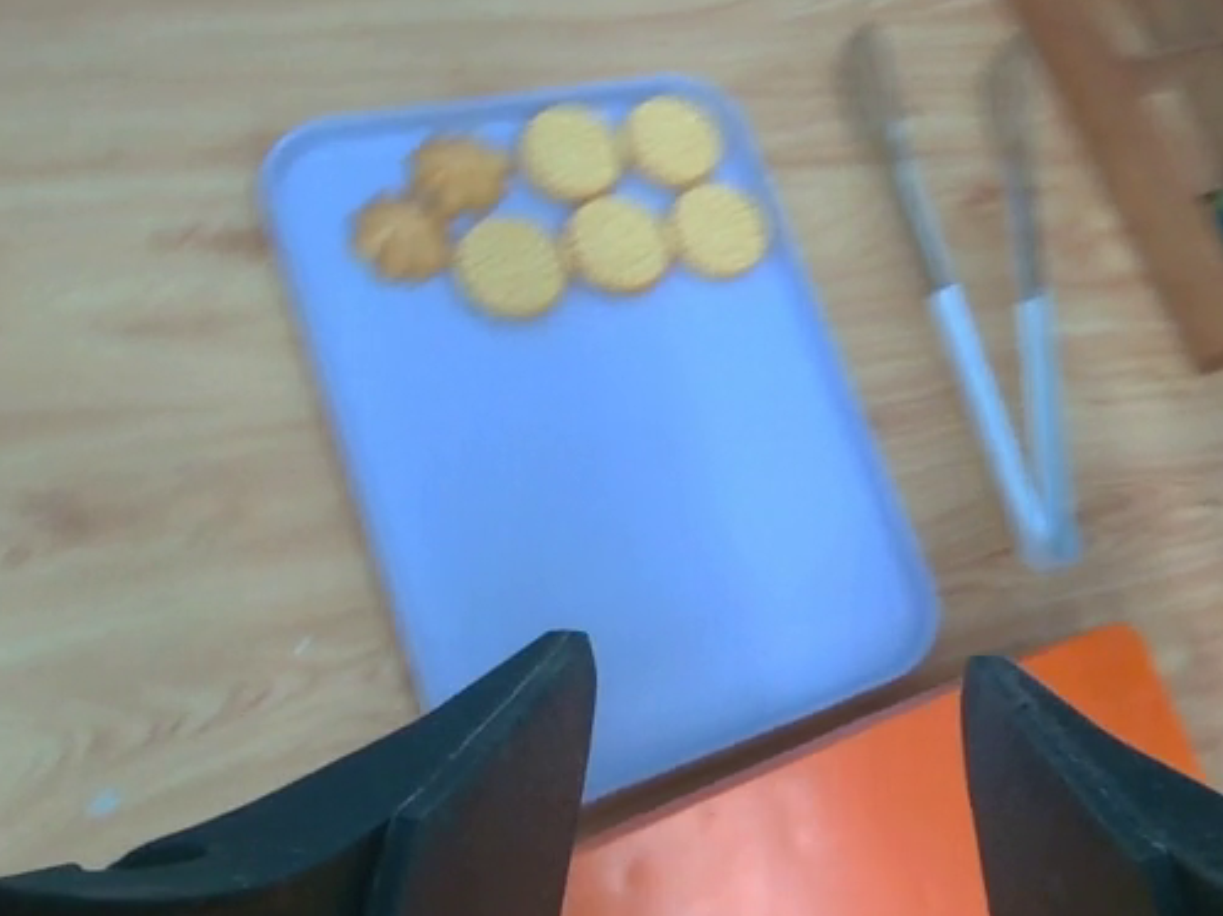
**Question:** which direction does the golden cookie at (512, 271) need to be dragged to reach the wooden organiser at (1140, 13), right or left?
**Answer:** Right

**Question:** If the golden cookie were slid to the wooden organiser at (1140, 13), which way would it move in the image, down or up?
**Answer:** Up

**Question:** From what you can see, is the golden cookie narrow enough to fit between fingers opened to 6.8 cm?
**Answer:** Yes

